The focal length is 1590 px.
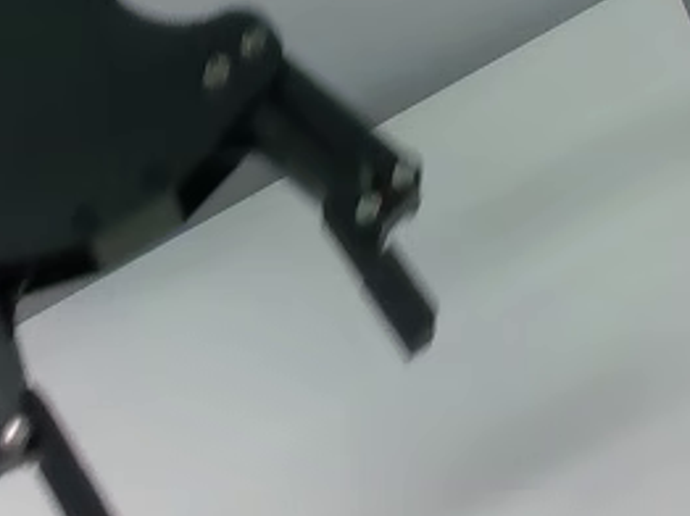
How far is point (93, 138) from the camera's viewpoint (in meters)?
0.391

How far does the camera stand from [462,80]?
0.843 m

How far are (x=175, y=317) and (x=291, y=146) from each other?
33.8 cm

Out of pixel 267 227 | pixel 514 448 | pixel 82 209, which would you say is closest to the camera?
pixel 82 209

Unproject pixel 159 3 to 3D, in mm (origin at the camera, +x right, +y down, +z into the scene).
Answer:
(-94, -128, 797)

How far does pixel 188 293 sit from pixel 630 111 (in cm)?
22.1

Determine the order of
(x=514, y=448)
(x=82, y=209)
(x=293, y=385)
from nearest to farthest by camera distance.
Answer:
1. (x=82, y=209)
2. (x=514, y=448)
3. (x=293, y=385)

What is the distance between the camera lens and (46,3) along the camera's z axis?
1.285 feet

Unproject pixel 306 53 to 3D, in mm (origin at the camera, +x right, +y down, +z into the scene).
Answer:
(-20, -106, 823)

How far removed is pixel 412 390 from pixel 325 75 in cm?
27.6

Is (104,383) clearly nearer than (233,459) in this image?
No

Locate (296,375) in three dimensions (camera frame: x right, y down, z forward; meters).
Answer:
(-0.019, 0.047, 0.644)

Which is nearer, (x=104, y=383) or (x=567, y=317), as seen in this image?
(x=567, y=317)

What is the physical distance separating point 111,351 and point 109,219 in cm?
35.4

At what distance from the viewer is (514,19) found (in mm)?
835

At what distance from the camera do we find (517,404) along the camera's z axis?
562mm

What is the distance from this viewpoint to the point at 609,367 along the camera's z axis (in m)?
0.555

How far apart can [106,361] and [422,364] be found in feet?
0.603

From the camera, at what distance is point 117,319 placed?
0.763 meters

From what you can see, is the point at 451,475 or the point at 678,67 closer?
the point at 451,475

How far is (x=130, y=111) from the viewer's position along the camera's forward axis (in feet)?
1.287

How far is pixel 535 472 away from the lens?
52.8 cm

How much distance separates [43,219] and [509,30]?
48.9 centimetres
